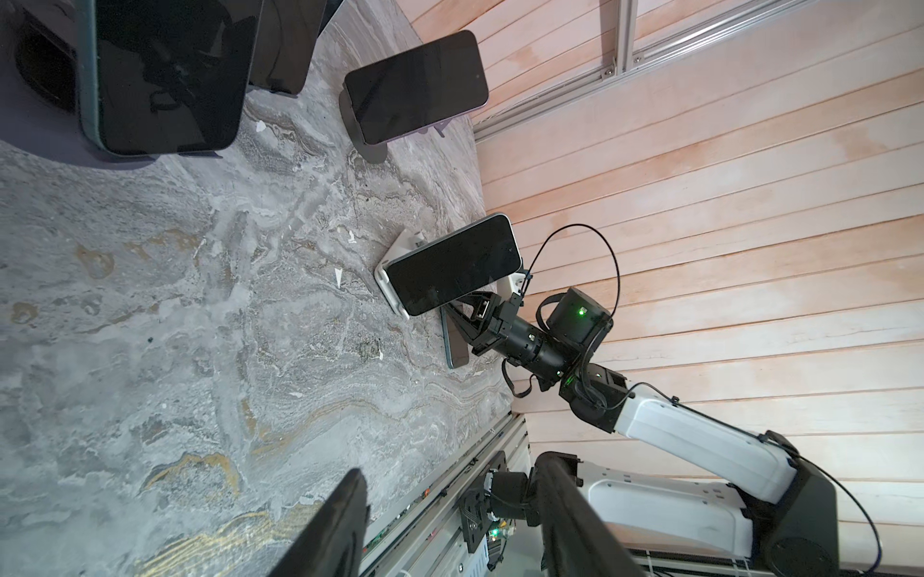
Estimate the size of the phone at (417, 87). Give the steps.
True size ~ 14.5 cm
Endpoints: (353, 112), (482, 64)
Size in pixels = sqrt((482 - 353)**2 + (112 - 64)**2) = 138 px
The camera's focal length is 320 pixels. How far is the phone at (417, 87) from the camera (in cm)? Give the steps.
Depth = focal length * true size / size in pixels = 320 * 14.5 / 138 = 33.6 cm
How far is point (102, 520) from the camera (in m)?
0.151
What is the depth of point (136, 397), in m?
0.170
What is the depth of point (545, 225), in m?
0.849
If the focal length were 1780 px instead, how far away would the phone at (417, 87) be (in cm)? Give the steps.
Depth = focal length * true size / size in pixels = 1780 * 14.5 / 138 = 187.0 cm
